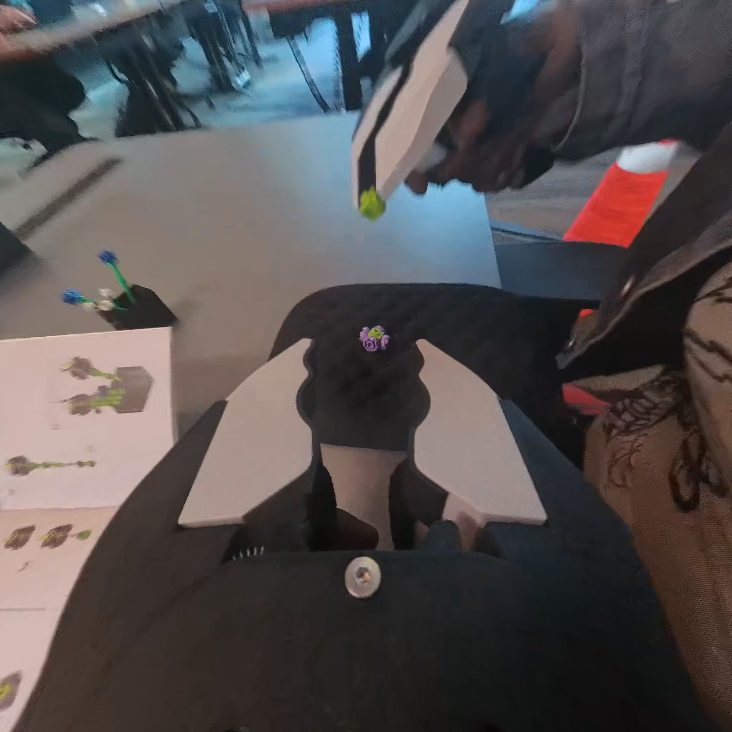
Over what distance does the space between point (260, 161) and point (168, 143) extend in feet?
0.792

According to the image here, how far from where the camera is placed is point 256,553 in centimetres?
6.6

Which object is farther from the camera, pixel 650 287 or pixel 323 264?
pixel 323 264

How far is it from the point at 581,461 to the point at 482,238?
20.5 cm

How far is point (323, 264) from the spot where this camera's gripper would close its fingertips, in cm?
17.3

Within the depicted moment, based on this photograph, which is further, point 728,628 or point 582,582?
point 728,628

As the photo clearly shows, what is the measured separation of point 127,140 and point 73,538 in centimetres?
73.5

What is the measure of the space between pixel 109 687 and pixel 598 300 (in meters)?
0.391

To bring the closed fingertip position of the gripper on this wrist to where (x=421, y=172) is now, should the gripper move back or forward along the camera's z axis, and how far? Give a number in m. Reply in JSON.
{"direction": "forward", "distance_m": 0.038}

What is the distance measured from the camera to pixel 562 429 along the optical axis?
166 mm

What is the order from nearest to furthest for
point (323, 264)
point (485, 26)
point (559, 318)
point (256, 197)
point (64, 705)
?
point (64, 705)
point (485, 26)
point (323, 264)
point (559, 318)
point (256, 197)

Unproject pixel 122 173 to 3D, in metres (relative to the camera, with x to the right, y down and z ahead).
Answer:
(-0.386, -0.306, 0.488)

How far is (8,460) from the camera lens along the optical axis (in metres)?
0.178

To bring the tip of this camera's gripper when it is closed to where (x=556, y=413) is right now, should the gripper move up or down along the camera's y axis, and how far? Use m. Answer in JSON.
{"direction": "down", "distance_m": 0.035}

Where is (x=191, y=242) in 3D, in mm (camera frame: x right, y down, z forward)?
(-193, -137, 340)

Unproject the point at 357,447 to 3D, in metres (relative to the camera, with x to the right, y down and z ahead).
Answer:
(-0.005, 0.047, 0.178)

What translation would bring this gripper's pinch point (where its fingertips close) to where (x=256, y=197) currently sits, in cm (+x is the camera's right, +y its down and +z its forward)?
(-13.7, -20.2, 24.1)

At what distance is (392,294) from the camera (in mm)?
224

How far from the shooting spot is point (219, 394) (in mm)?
216

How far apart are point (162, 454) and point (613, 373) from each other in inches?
11.55

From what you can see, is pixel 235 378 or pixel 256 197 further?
pixel 256 197

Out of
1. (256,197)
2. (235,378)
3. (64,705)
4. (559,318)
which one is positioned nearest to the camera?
(64,705)

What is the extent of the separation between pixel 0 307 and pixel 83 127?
4.454 meters

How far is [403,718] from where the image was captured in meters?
0.037

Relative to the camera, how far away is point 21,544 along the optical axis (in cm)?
16.6

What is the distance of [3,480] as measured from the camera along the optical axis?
7.07 inches

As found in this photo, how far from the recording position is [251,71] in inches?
142.82
